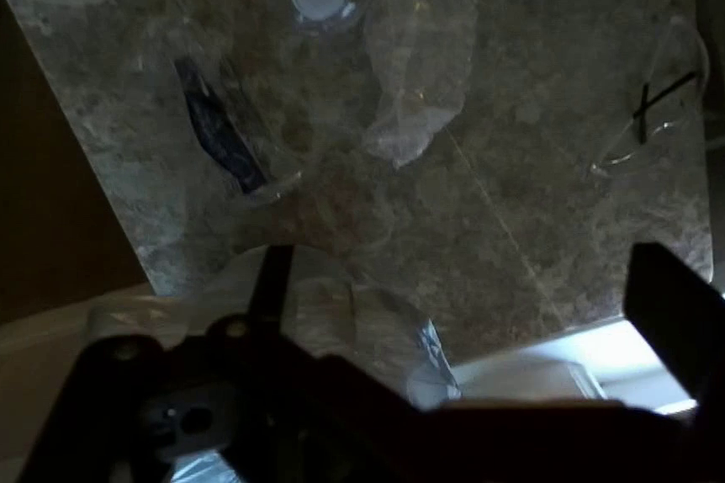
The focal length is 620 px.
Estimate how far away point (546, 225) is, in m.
0.592
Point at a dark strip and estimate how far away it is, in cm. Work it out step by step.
Pixel: (219, 122)
Opposite edges: (175, 64), (254, 194)
Span in pixels = sqrt((254 - 175)^2 + (194 - 64)^2) = 152 px
Actual span ≈ 11.8 cm
Distance from the camera = focal length * actual span / span in pixels = 620 * 11.8 / 152 = 48.1 cm
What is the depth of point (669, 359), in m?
0.139
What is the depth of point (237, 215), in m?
0.576
